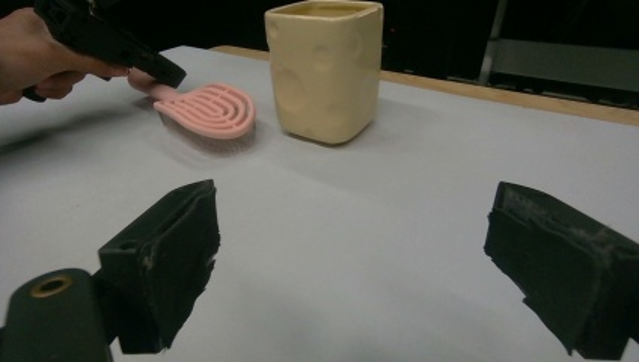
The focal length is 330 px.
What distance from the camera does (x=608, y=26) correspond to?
51.15 inches

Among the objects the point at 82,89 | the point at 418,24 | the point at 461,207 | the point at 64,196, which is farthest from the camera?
the point at 418,24

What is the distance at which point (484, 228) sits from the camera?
0.21 metres

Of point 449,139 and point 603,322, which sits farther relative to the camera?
point 449,139

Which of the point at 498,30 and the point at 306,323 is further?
the point at 498,30

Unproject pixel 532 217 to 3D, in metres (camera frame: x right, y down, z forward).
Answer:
(0.049, 0.009, 0.075)

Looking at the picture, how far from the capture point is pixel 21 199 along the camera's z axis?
262 millimetres

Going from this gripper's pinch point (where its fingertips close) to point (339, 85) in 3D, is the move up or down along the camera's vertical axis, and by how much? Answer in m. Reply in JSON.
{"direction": "up", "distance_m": 0.084}

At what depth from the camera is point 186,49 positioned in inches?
24.57

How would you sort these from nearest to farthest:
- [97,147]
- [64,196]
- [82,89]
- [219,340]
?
[219,340], [64,196], [97,147], [82,89]

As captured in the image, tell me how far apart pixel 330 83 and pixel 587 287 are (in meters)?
0.23

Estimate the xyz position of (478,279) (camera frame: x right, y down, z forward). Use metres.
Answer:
(0.089, 0.055, 0.182)

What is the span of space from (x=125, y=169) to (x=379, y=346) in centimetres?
25.7

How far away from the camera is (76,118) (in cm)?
38.4

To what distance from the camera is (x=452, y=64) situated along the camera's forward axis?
1.58 metres

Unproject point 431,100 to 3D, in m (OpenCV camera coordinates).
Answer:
(0.132, -0.094, 0.382)

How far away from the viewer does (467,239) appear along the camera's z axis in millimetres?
206

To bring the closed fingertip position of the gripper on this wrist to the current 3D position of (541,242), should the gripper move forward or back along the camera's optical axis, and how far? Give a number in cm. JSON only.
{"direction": "back", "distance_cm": 4.0}

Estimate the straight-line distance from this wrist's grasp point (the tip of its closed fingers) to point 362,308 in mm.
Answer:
86

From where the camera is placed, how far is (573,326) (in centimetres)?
6.6

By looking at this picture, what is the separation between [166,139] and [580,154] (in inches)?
14.97

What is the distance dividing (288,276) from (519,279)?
0.13m

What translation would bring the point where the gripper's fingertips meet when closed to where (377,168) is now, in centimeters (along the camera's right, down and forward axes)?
(4.0, -1.7, 16.1)

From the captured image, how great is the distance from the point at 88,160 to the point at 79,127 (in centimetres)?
8.8

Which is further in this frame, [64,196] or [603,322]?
[64,196]

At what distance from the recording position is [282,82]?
0.942 ft

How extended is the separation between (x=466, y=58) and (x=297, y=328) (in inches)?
66.30
